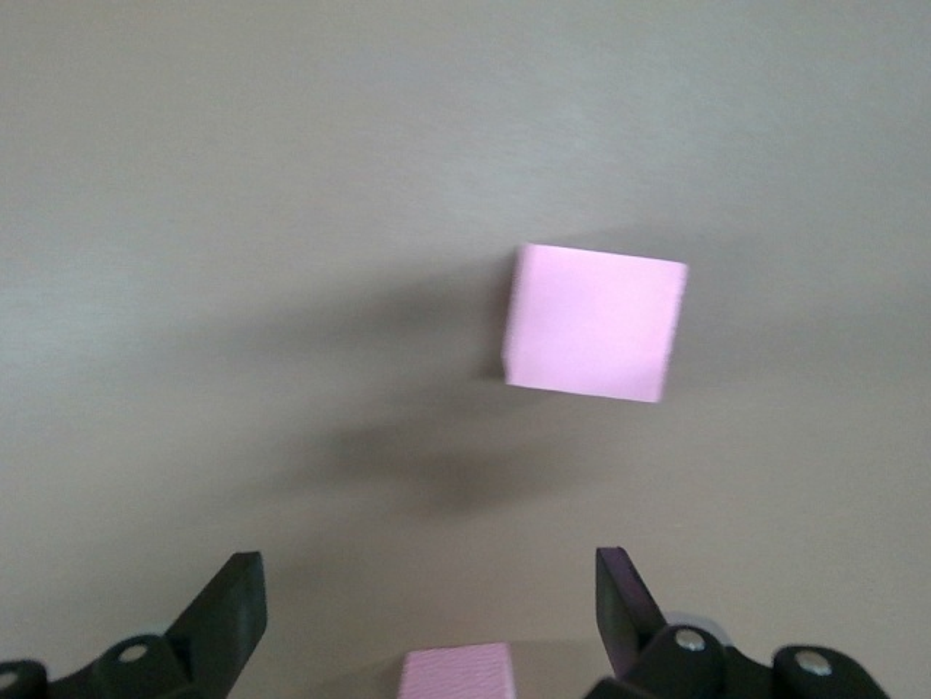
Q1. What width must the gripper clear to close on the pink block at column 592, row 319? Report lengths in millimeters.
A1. Approximately 70 millimeters.

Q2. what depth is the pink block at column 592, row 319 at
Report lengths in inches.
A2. Approximately 9.4 inches.

